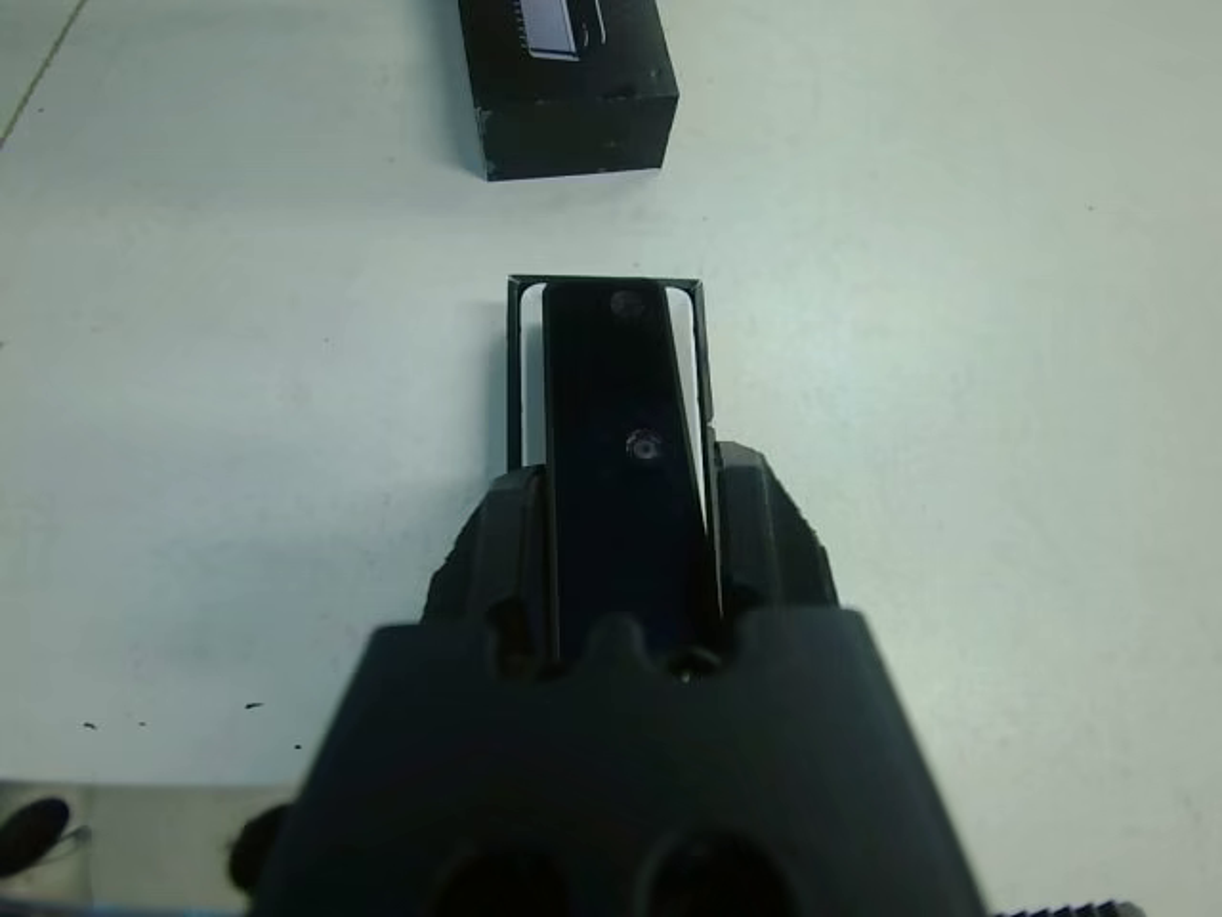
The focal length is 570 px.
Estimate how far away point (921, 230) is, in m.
0.179
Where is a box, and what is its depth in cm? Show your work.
Location: (575, 90)
Opposite edges: (473, 91), (672, 75)
Span in the image = sqrt((672 - 473)^2 + (91 - 75)^2) = 200 px
True span ≈ 5.2 cm
Depth = focal length * true span / span in the image = 570 * 5.2 / 200 = 14.8 cm
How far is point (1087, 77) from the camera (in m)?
0.201
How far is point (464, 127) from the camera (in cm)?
16.9
